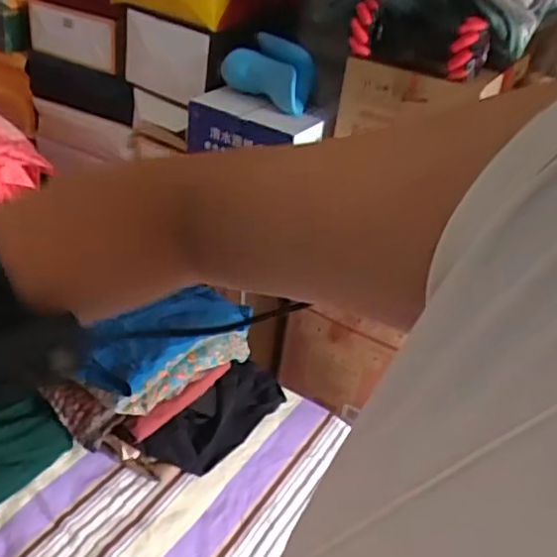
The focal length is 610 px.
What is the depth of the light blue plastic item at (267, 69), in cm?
127.7
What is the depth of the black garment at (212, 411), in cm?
122.7
